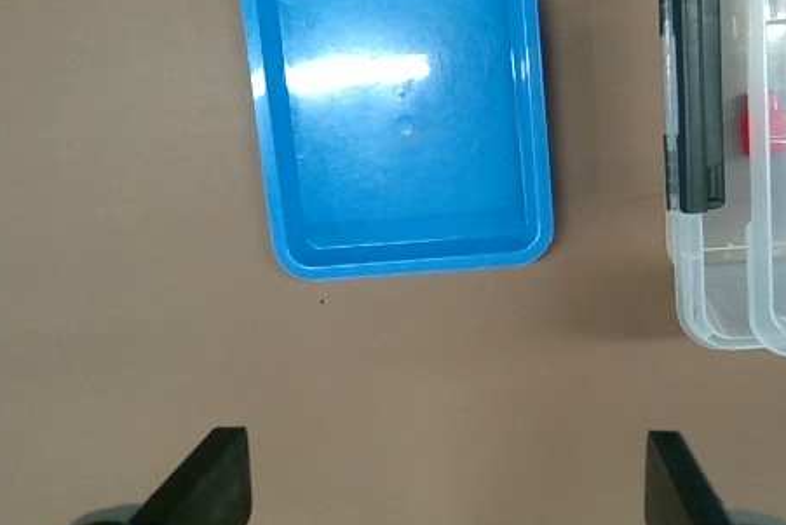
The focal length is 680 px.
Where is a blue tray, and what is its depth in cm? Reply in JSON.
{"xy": [393, 11], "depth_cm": 62.1}
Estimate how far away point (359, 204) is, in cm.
65.1
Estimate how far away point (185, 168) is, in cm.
65.1
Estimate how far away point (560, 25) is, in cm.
62.0
